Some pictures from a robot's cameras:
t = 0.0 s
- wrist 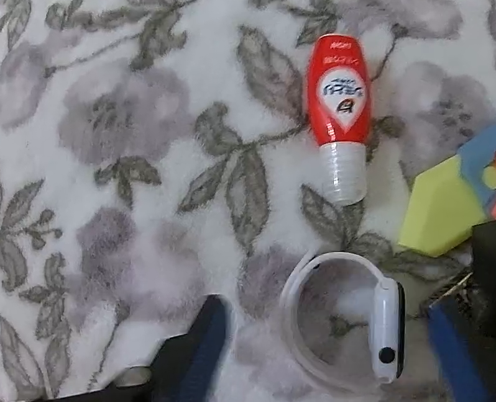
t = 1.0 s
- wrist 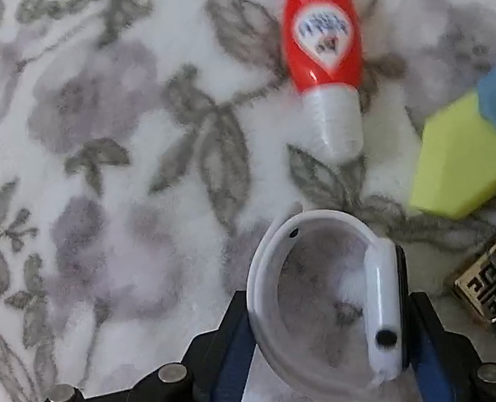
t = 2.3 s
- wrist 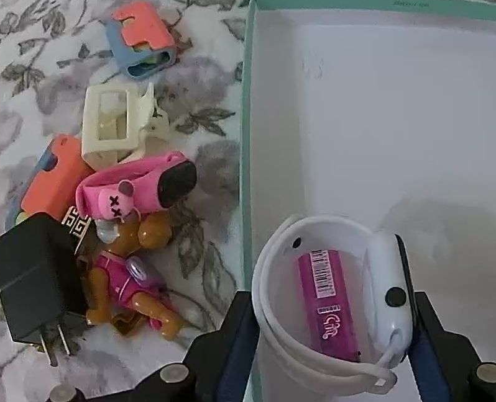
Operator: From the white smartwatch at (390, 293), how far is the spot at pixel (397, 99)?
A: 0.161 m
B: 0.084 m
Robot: A
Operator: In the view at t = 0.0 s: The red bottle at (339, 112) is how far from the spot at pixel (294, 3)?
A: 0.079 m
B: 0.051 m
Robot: A
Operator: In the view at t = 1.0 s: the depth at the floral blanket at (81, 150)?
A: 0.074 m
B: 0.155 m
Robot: B
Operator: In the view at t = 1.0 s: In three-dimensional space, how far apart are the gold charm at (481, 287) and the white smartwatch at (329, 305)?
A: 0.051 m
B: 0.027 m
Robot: A
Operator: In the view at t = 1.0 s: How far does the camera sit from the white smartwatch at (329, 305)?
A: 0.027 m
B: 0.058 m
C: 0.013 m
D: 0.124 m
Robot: D
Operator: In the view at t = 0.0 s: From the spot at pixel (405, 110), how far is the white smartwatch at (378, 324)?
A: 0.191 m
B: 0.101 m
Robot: B
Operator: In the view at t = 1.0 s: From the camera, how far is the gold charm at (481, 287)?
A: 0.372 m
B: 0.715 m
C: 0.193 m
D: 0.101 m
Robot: D
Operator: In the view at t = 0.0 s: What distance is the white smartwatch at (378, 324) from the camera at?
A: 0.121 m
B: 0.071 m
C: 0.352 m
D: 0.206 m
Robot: A
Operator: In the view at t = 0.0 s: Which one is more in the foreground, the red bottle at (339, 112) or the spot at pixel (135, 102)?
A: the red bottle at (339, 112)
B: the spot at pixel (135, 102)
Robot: A
